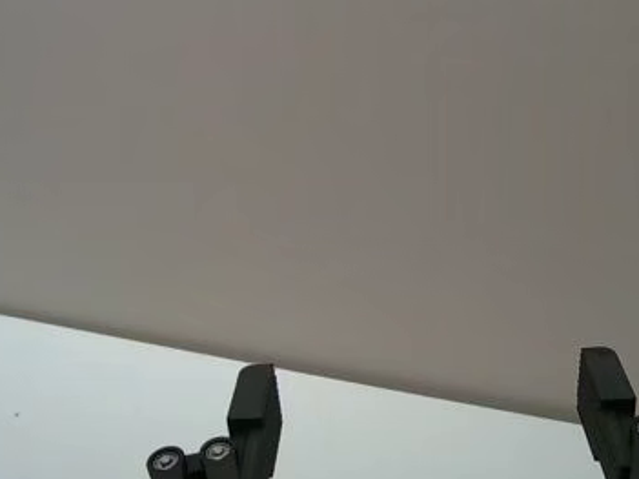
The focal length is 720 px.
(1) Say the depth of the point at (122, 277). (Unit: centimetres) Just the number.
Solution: 51.1
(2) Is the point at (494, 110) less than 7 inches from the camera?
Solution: No.
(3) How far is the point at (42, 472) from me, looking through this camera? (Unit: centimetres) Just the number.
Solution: 40.5
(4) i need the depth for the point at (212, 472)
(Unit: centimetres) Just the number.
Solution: 14.0
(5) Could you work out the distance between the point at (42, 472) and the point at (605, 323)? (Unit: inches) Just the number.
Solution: 12.7
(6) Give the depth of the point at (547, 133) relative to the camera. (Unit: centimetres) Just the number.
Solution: 37.8
